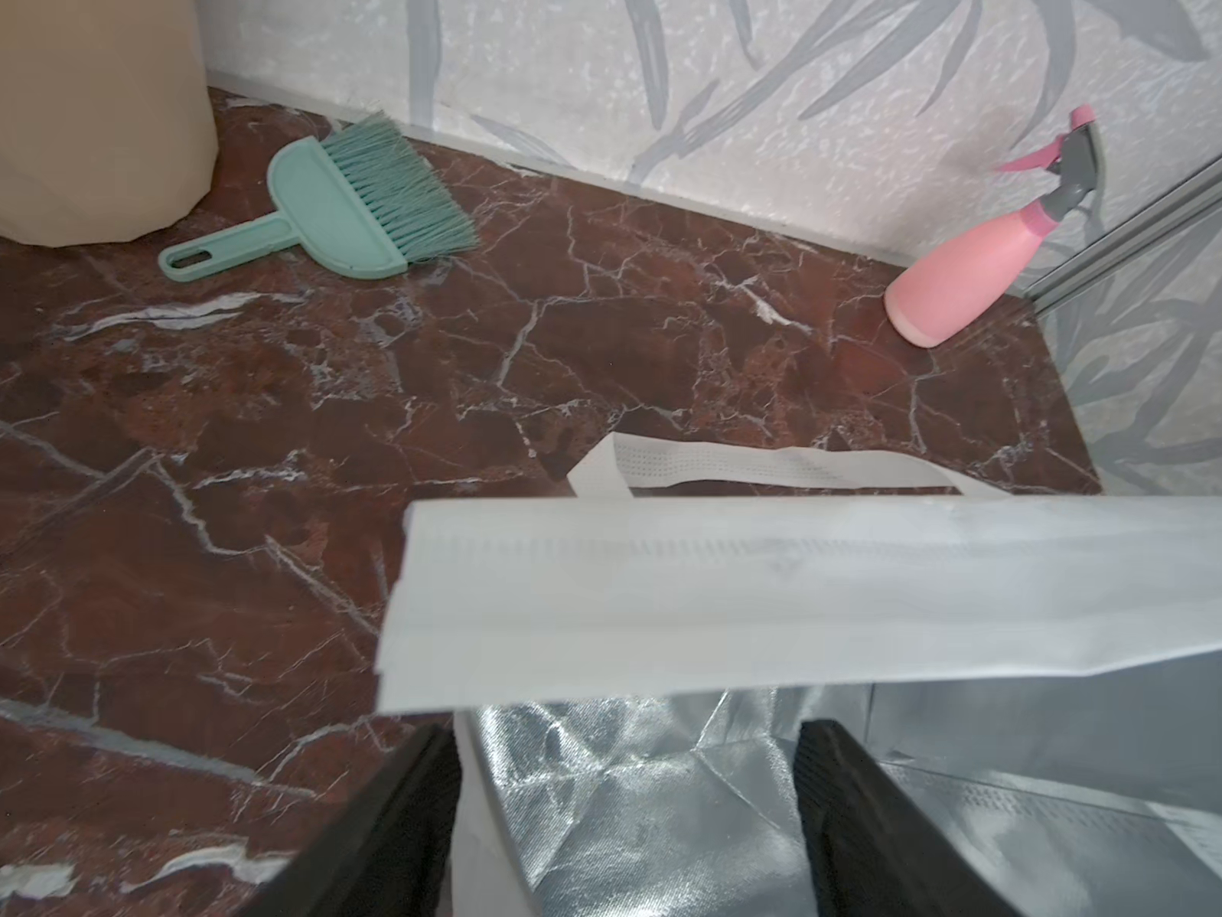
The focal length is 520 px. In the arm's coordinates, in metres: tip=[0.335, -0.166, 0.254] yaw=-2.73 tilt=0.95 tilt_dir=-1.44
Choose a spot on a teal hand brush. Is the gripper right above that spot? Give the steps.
Teal hand brush: pixel (361, 199)
Where the gripper would land: (481, 719)
Gap right in the picture ~ -0.125 m
Gap up in the picture ~ 0.331 m
Picture right, in the arm's axes = (cos(yaw), sin(yaw)) = (cos(-2.73), sin(-2.73)) = (-0.916, -0.400)
Picture up, in the arm's axes = (-sin(yaw), cos(yaw)) = (0.400, -0.916)
Move = gap right * picture right + gap up * picture up = -0.125 * (-0.916, -0.400) + 0.331 * (0.400, -0.916) = (0.247, -0.253) m
Target = tip + move = (0.335, -0.166) + (0.247, -0.253) = (0.582, -0.419) m
Distance to move = sqrt(0.247**2 + (-0.253)**2) = 0.354 m
Lined up (within 0.02 m)? 0.354 >= 0.02, so no
